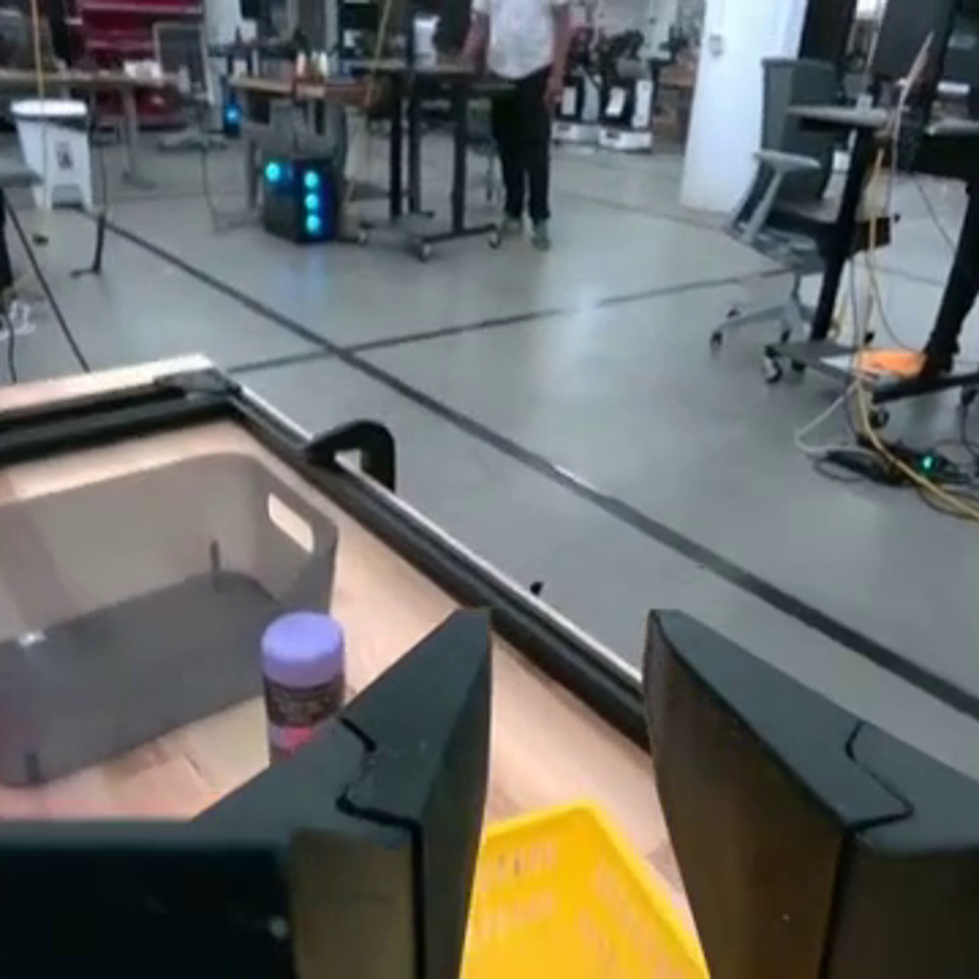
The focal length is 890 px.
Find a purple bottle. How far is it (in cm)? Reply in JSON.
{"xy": [303, 637], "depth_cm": 35.9}
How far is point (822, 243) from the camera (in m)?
3.514
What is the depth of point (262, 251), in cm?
484.5
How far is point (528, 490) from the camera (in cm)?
260.1
